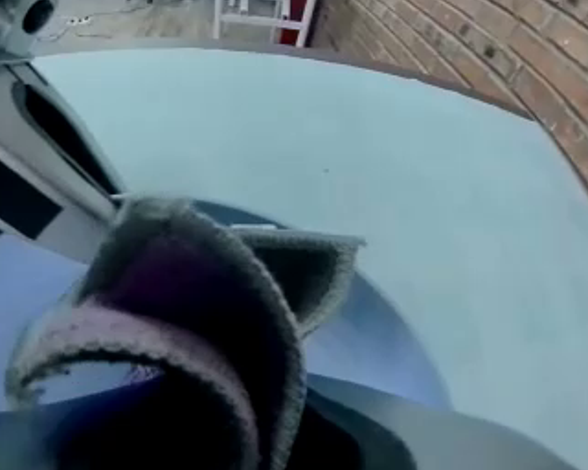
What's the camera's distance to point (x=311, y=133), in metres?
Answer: 0.219 m
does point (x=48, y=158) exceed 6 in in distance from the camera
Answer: no
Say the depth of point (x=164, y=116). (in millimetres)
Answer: 194 mm
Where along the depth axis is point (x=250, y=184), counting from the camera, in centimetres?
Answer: 17.8 cm
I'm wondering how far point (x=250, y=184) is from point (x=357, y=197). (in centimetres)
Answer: 7.4 cm
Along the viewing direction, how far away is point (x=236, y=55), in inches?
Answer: 10.4 in
